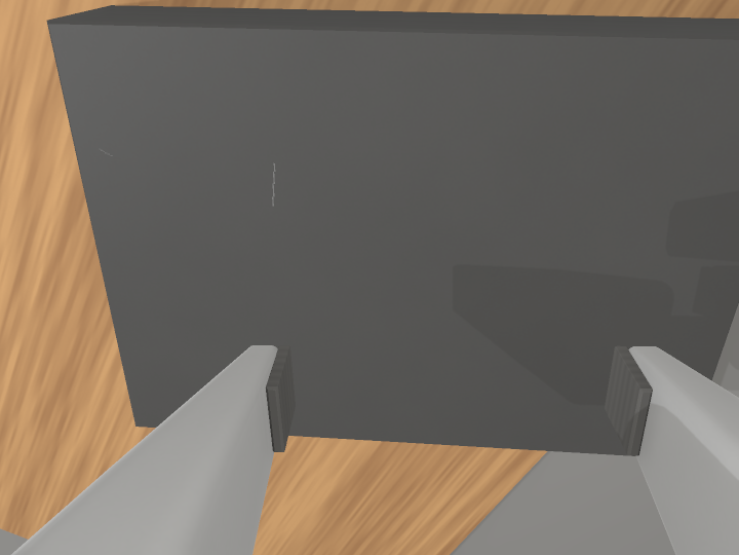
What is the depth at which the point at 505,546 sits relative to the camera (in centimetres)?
31.7

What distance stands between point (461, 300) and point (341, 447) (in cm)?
12.2

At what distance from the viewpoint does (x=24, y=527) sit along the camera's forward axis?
1.091ft

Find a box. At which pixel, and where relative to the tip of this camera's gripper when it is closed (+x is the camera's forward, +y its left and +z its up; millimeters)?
(409,208), offset (58, 5, 41)

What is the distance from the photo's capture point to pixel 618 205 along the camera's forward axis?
0.591 feet

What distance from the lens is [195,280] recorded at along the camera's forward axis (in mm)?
202

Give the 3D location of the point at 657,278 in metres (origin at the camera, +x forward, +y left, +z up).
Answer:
(0.190, -0.088, 0.000)

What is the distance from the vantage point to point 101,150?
18.3 centimetres

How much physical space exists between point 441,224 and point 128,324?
0.364 ft

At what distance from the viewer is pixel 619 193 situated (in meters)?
0.178

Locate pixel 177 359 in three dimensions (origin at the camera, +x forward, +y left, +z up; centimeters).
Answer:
(21.8, 6.7, -2.8)

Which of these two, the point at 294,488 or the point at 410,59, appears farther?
the point at 294,488

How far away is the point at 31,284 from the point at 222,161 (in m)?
0.128

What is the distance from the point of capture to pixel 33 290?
25.9 centimetres

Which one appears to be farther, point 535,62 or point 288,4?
point 288,4

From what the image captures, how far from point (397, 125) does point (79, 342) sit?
0.587ft

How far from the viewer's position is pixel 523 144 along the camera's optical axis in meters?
0.174

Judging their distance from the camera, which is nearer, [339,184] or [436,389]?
[339,184]
